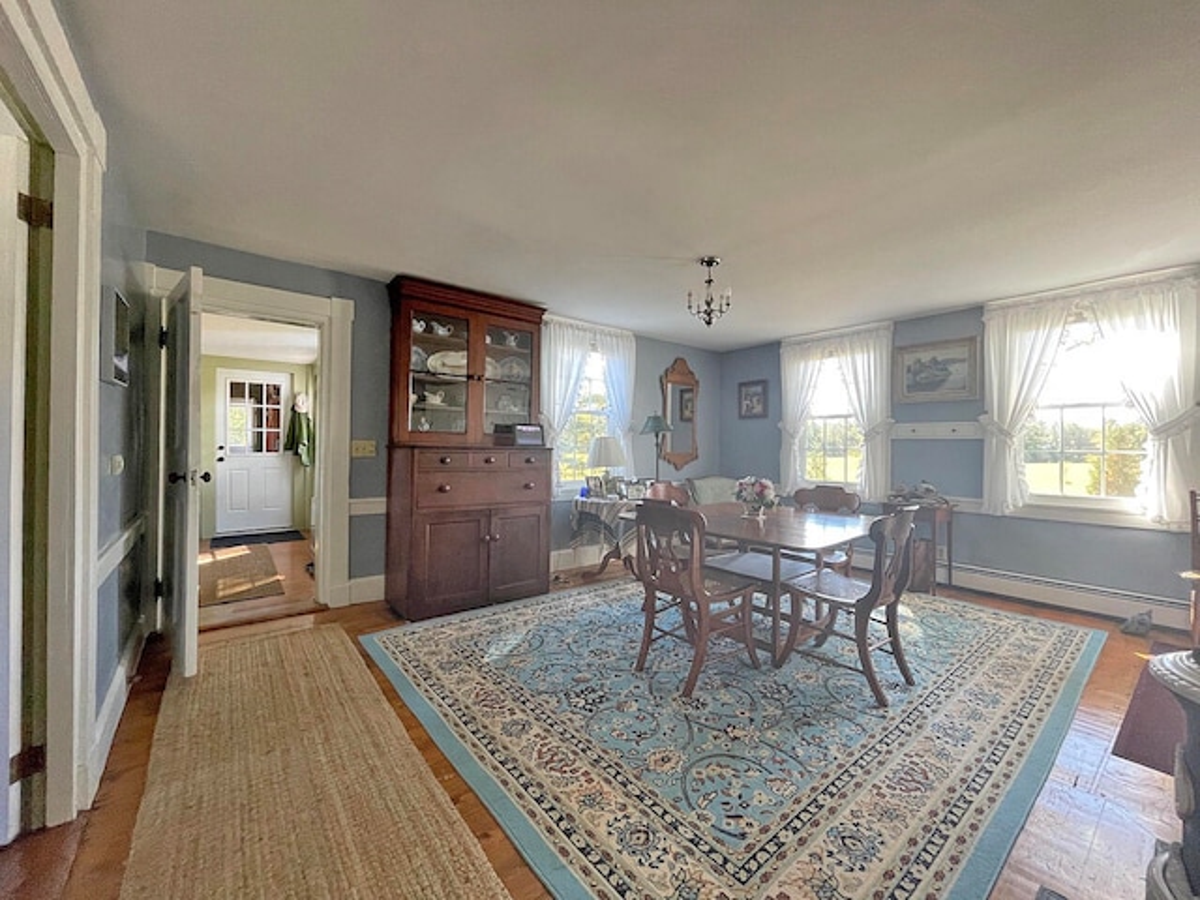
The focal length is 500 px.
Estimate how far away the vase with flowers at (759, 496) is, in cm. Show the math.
Opposite edges: (735, 497), (778, 497)
Actual size: about 27.5 cm
Apparent size = 778 - 735 = 43 px
Depth = focal length * actual size / apparent size = 500 * 27.5 / 43 = 319.8 cm
